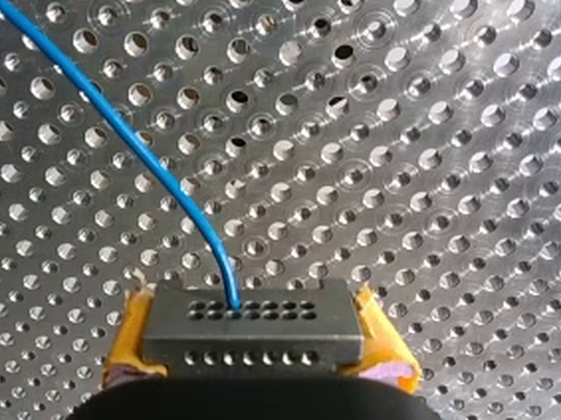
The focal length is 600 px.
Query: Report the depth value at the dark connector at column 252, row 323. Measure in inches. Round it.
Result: 4 in
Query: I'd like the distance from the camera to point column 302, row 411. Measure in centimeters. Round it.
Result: 8 cm
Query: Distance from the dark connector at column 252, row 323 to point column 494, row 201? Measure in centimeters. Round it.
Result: 18 cm
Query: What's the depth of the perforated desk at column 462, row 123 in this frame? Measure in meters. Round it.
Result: 0.24 m
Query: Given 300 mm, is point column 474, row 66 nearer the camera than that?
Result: yes
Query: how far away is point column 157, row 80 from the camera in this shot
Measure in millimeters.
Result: 238 mm
